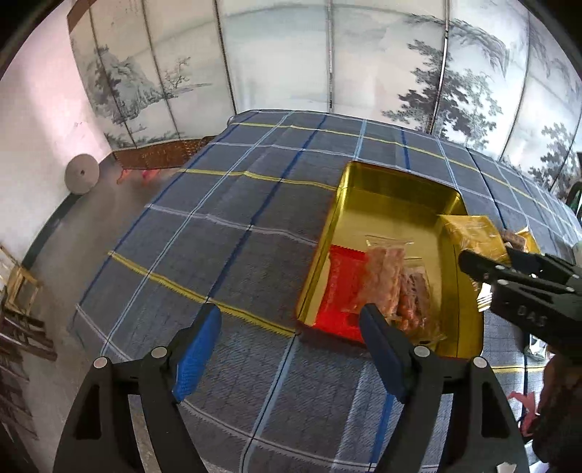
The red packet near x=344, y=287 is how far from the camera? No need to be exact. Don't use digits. Twenty-one centimetres
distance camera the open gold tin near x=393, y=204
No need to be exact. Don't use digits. Thirty centimetres
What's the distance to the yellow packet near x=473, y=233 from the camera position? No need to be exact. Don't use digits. Fifteen centimetres
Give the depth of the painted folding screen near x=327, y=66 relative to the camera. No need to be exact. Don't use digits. Seventy-three centimetres
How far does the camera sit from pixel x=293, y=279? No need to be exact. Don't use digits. Twenty-four centimetres
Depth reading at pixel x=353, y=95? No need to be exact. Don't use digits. Eighty-two centimetres
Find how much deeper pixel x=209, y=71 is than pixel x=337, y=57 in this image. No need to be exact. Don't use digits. Thirteen centimetres
